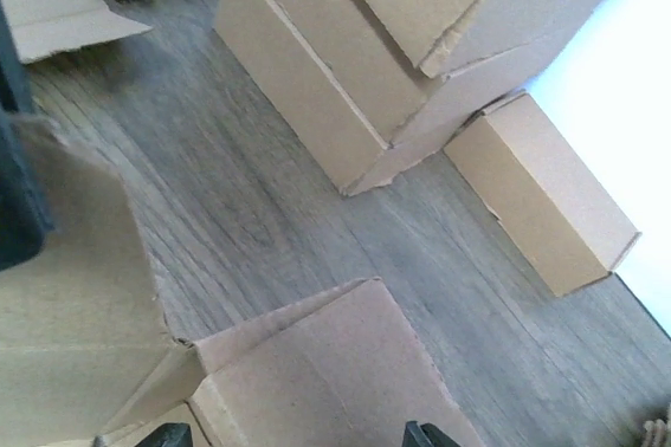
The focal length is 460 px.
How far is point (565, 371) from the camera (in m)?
0.400
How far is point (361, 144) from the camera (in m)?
0.330
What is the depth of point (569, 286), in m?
0.421
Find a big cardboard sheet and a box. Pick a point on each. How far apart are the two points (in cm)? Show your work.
Big cardboard sheet: at (304, 419), depth ≈ 9.0 cm
Box: at (548, 201), depth ≈ 40.1 cm
Offset across the image ≈ 24.4 cm
Depth offset = 40.1 − 9.0 = 31.1 cm
Total distance = √(offset across the image² + depth offset²) = √(24.4² + 31.1²) = 39.5 cm
